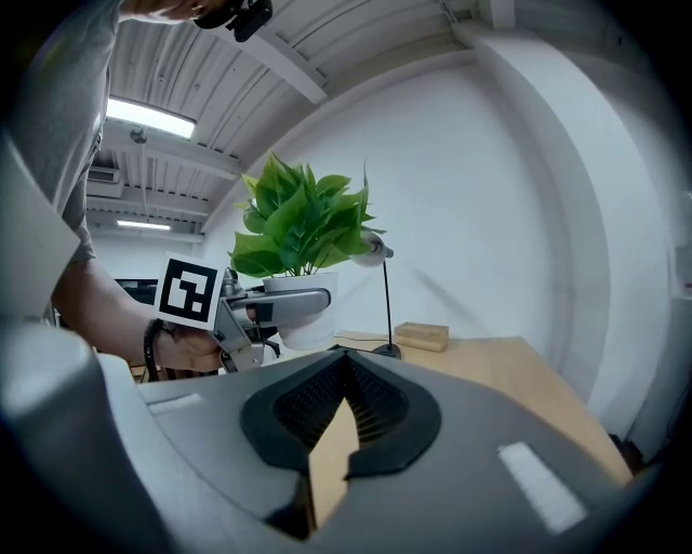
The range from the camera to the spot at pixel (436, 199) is 725mm.
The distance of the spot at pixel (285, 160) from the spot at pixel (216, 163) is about 1226mm.
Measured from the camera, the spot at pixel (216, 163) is 1637mm away.
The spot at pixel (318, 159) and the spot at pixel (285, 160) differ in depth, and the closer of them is the spot at pixel (318, 159).
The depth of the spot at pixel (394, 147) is 836mm.
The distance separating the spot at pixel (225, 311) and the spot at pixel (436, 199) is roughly 917mm.
